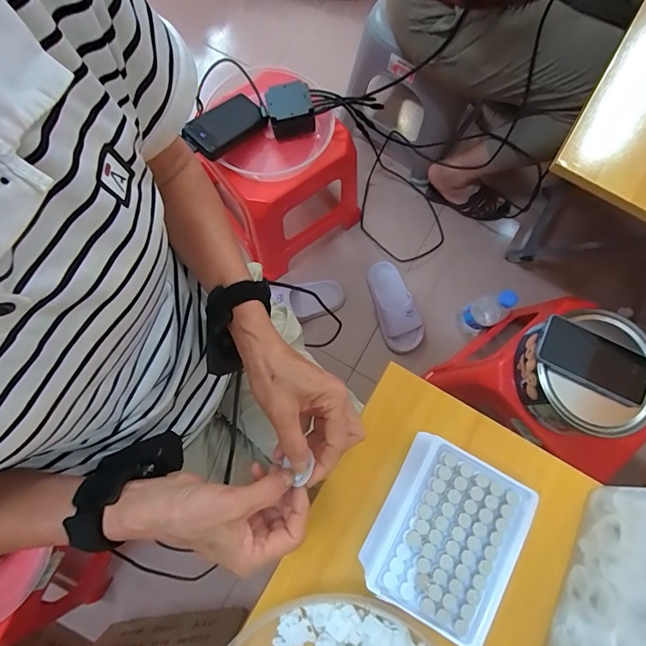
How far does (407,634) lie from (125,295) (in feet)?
1.189

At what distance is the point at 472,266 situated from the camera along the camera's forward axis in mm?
1000

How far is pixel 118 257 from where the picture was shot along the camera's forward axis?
239 millimetres

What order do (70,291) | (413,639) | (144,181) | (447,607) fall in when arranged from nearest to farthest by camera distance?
(70,291) < (144,181) < (447,607) < (413,639)

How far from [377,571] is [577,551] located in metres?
0.198

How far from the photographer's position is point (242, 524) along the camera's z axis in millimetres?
281

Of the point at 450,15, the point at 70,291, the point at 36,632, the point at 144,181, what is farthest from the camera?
the point at 36,632

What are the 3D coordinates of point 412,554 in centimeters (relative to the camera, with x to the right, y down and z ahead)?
(7.1, 18.5, 30.9)

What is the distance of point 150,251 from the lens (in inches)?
10.46

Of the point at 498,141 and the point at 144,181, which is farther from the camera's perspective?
the point at 498,141

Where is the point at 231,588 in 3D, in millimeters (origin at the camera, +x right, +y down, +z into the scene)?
(-187, 544, 792)

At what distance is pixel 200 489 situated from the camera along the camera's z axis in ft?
0.915

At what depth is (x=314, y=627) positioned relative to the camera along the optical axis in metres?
0.338

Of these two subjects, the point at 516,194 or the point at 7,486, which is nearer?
the point at 7,486

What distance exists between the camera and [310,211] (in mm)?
1074

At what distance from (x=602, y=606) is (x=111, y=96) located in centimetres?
50.4

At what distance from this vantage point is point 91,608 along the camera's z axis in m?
0.779

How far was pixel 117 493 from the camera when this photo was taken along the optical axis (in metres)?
0.292

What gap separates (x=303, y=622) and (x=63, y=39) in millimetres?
442

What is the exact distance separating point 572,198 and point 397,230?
0.440 m

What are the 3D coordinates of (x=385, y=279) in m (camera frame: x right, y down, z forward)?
(0.148, -0.102, 0.913)

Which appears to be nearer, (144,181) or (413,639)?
(144,181)

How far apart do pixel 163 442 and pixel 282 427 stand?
12.8 centimetres
